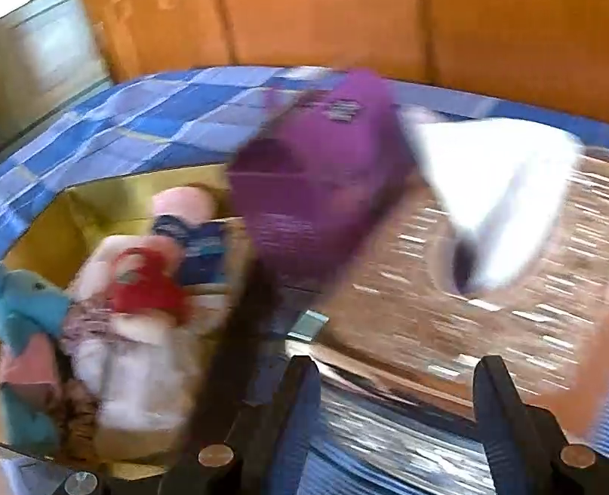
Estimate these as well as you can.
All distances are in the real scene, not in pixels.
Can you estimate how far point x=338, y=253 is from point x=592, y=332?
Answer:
About 0.138 m.
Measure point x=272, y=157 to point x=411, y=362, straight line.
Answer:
About 0.123 m.
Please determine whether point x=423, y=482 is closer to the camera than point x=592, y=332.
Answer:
Nope.
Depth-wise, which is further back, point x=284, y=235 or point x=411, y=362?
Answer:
Point x=284, y=235.
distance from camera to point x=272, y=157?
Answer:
About 0.225 m.
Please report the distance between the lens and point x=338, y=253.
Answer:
About 0.242 m.
